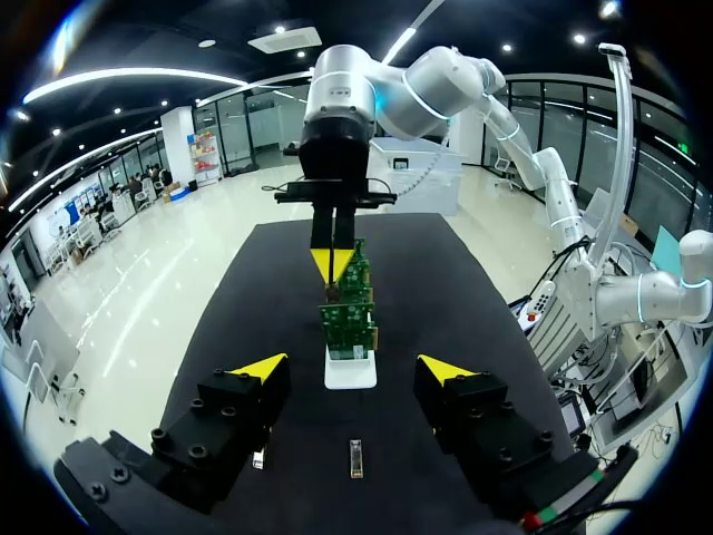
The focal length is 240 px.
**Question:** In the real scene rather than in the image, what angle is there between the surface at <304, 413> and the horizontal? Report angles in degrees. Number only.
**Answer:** 0

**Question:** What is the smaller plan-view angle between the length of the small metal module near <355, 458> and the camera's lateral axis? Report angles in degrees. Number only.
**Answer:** 89

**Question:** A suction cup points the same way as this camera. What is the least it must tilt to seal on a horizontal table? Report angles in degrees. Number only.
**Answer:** 54

